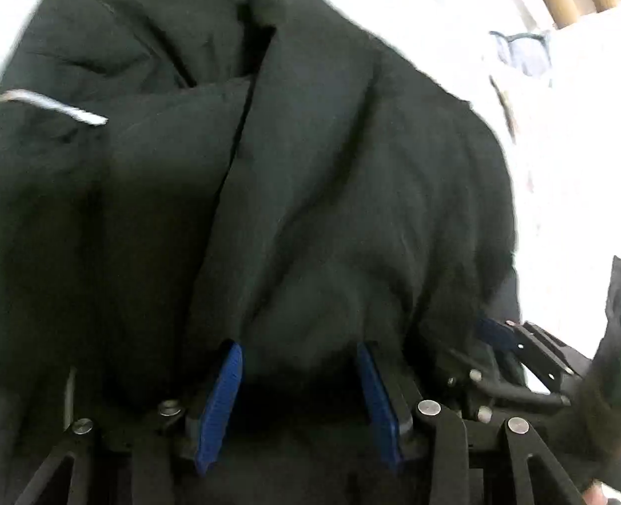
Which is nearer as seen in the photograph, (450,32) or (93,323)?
(93,323)

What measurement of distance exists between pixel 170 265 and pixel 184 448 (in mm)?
68

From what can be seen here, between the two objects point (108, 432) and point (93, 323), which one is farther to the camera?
point (93, 323)

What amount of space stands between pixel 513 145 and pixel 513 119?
82mm

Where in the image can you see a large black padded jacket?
[259,176]

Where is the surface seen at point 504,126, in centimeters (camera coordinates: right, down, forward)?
(44.3, -28.9, 55.4)

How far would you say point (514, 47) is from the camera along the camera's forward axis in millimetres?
620

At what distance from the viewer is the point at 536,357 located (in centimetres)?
11.0

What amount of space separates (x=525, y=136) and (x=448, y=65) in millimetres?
284

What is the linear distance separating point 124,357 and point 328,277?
0.301 ft

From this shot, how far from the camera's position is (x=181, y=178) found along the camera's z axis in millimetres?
112

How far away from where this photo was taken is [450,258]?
16.2 cm

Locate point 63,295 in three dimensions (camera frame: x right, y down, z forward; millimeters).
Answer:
(-97, 16, 91)

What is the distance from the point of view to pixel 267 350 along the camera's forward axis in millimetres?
120

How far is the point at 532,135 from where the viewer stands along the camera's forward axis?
0.541 m

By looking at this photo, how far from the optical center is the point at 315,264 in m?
0.131

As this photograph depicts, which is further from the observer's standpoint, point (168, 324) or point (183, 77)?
point (183, 77)

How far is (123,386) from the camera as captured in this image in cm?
9.7
